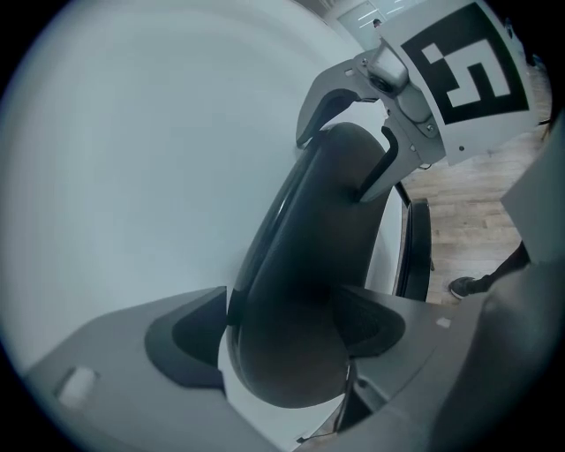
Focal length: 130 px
Hey, which is nearer the camera, the point at (312, 115) or the point at (201, 206)?
Answer: point at (312, 115)
Give the 3D distance separating the point at (201, 206) and the point at (303, 117). [centimeters] Number only.
Answer: 13.1
Would the point at (199, 192) be more than 20 cm from the camera in this shot?
Answer: no
In this picture, how far from the camera is the point at (303, 117) in centimeters? Number only.
Answer: 10.5
Find the distance between the point at (312, 115) and the point at (232, 184). [centimeters] Number only.
Answer: 10.2
Tell me the distance from the camera to the point at (232, 184). [centimeters] Number only.
Answer: 13.5
How far away from the viewer does the point at (368, 193) sit in centimeters? Number only.
Answer: 11.5
the point at (202, 259) further than 20 cm from cam
Answer: no
